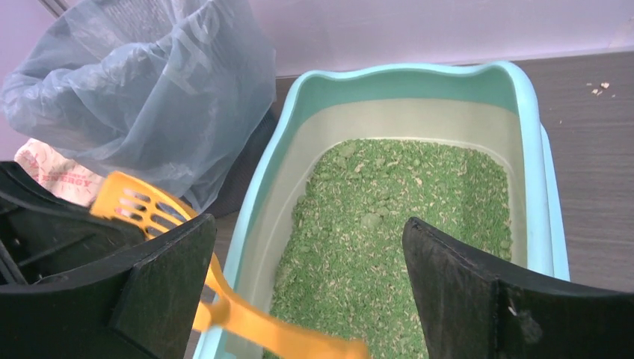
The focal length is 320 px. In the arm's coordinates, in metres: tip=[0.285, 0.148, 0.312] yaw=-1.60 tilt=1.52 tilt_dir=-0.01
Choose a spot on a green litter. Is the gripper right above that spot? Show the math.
Green litter: pixel (381, 181)
Where the gripper would land: (385, 343)
Offset right in the image: about 0.025 m
Offset up in the image: about 0.214 m
Image right, in the arm's axes = (cos(yaw), sin(yaw)) = (cos(-1.60), sin(-1.60)) = (-0.029, -1.000)
Image up, in the arm's axes = (-sin(yaw), cos(yaw)) = (1.000, -0.029)
Move = offset right * image right + offset up * image up = 0.025 * (-0.029, -1.000) + 0.214 * (1.000, -0.029) = (0.213, -0.031) m
New position = tip + move = (0.285, 0.148) + (0.213, -0.031) = (0.498, 0.117) m
Length of the move = sqrt(0.213^2 + (-0.031)^2) = 0.215 m
Lined up (within 0.02 m)? 0.215 >= 0.02, so no
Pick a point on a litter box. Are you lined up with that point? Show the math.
Litter box: pixel (465, 106)
Where the gripper would land: (385, 343)
Offset right in the image: about 0.150 m
Offset up in the image: about 0.262 m
Image right, in the arm's axes = (cos(yaw), sin(yaw)) = (cos(-1.60), sin(-1.60)) = (-0.029, -1.000)
Image up, in the arm's axes = (-sin(yaw), cos(yaw)) = (1.000, -0.029)
Move = offset right * image right + offset up * image up = 0.150 * (-0.029, -1.000) + 0.262 * (1.000, -0.029) = (0.258, -0.158) m
New position = tip + move = (0.285, 0.148) + (0.258, -0.158) = (0.543, -0.010) m
Length of the move = sqrt(0.258^2 + (-0.158)^2) = 0.303 m
Lined up (within 0.02 m)? 0.303 >= 0.02, so no
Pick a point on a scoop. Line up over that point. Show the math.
Scoop: pixel (131, 201)
Where the gripper would land: (385, 343)
Offset right in the image: about -0.156 m
Offset up in the image: about 0.065 m
Image right, in the arm's axes = (cos(yaw), sin(yaw)) = (cos(-1.60), sin(-1.60)) = (-0.029, -1.000)
Image up, in the arm's axes = (-sin(yaw), cos(yaw)) = (1.000, -0.029)
Move = offset right * image right + offset up * image up = -0.156 * (-0.029, -1.000) + 0.065 * (1.000, -0.029) = (0.070, 0.154) m
New position = tip + move = (0.285, 0.148) + (0.070, 0.154) = (0.355, 0.302) m
Length of the move = sqrt(0.070^2 + 0.154^2) = 0.169 m
Lined up already (within 0.02 m)? 0.169 >= 0.02, so no
